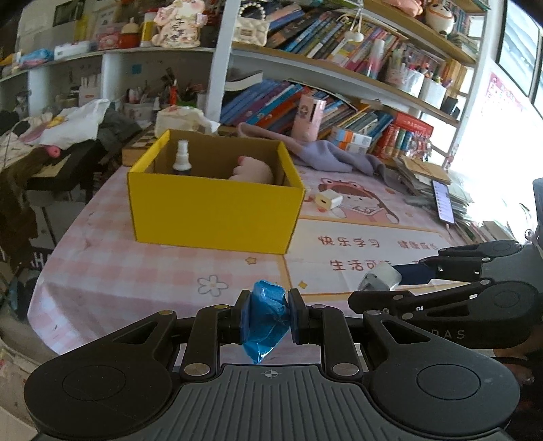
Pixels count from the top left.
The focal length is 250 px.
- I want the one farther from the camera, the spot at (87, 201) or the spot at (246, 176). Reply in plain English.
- The spot at (87, 201), by depth.
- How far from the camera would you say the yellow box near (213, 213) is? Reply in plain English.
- Somewhere near 33.2 centimeters.
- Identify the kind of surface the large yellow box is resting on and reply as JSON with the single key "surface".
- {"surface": "table"}
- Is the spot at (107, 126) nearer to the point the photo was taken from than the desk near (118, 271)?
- No
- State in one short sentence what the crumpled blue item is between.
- The crumpled blue item is between the black gripper's fingers.
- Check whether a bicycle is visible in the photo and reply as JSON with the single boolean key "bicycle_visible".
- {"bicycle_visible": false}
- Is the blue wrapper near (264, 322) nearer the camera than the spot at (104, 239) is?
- Yes
